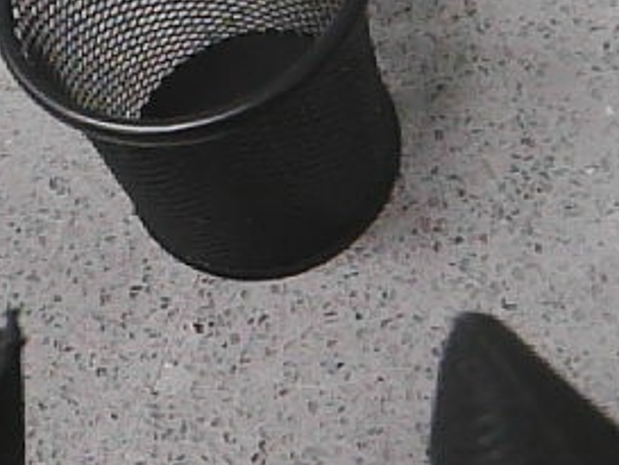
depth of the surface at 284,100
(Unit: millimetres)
228 mm.
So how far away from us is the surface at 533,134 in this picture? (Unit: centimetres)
31.5 cm, roughly.
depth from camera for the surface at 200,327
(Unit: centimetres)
It's about 30.9 cm away.
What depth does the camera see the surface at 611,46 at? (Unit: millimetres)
Its depth is about 321 mm.
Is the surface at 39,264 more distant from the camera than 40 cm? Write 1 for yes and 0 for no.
0
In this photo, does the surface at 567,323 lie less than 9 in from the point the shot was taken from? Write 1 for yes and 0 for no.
0
